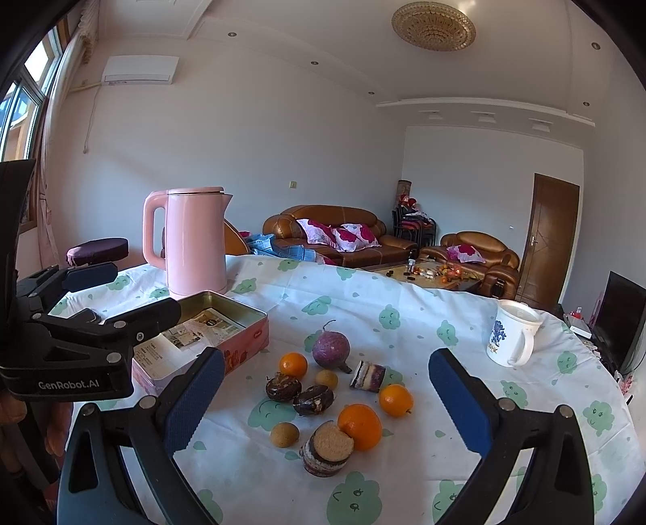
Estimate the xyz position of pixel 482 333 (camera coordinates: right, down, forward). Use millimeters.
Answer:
(317, 113, 422)

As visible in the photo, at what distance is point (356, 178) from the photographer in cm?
370.8

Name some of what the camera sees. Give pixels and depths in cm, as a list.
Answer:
- purple round fruit [331,349]: 30.4 cm
- white mug [511,339]: 31.9 cm
- largest [359,426]: 18.8 cm
- table [404,295]: 50.0 cm

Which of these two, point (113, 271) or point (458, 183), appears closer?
point (113, 271)

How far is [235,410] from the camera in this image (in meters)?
0.229

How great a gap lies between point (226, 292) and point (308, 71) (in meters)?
3.483

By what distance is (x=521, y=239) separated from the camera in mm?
3092

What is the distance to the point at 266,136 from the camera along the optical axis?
8.300ft

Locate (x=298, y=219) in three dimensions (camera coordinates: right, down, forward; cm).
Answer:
(-32.0, -67.9, 282.7)

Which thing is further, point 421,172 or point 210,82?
point 421,172

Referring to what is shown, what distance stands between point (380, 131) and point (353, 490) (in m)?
4.668

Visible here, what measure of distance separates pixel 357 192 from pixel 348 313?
366.8cm

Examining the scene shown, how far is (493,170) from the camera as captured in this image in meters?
3.216

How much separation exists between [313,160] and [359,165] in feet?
3.138

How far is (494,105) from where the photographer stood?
2252 millimetres

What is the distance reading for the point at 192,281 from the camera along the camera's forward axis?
1.469 feet

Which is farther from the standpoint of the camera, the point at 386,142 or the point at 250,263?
the point at 386,142

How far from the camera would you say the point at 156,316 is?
11.3 centimetres
